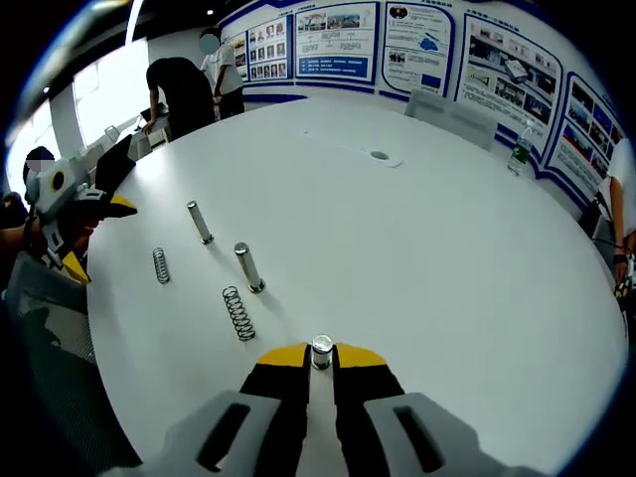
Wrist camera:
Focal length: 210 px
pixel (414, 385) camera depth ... 5 in
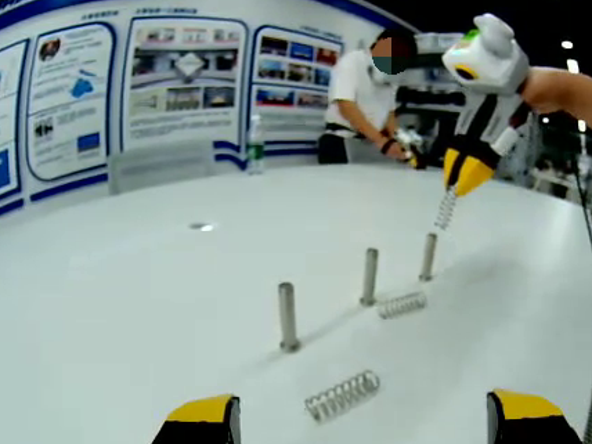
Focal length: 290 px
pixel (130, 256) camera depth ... 16 in
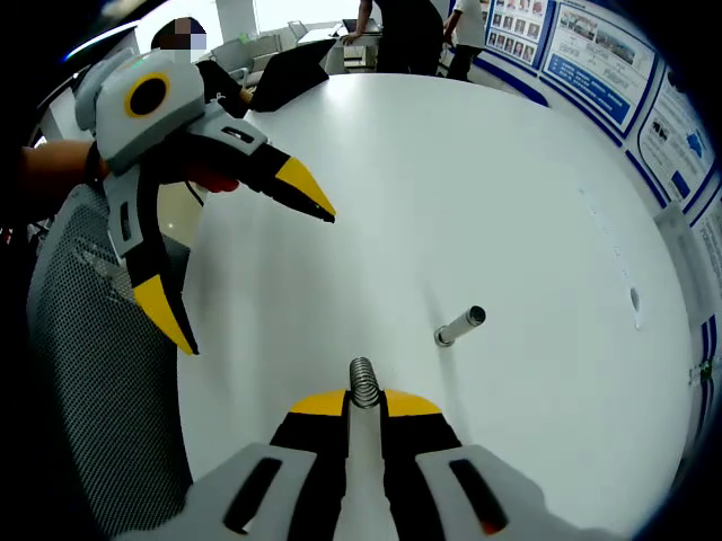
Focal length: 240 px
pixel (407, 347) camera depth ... 7 in
